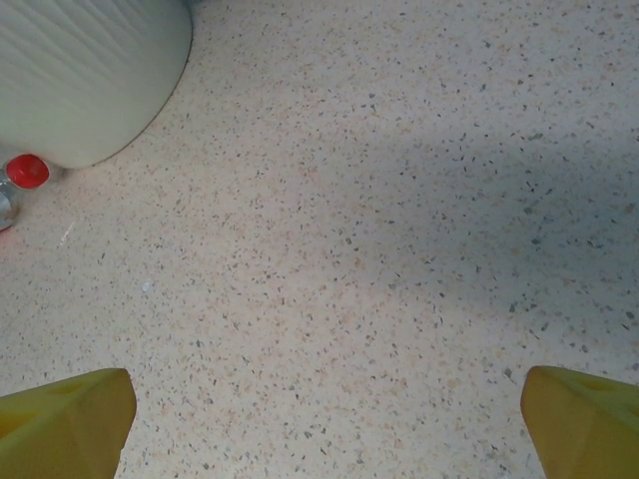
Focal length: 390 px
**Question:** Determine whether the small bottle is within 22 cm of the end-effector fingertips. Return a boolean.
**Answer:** false

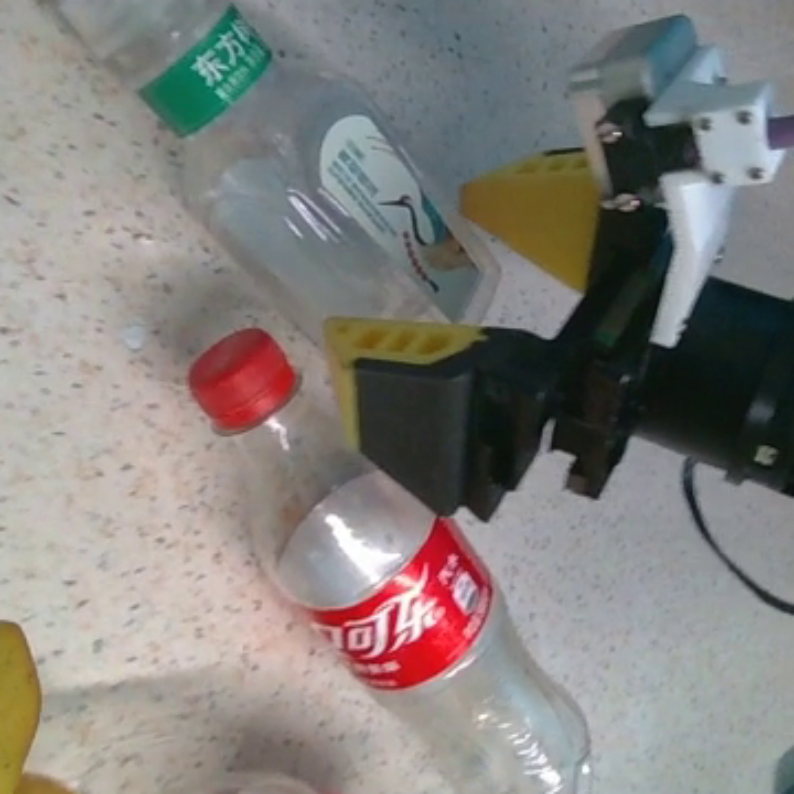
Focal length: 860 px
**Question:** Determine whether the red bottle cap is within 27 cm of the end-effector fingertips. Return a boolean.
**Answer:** true

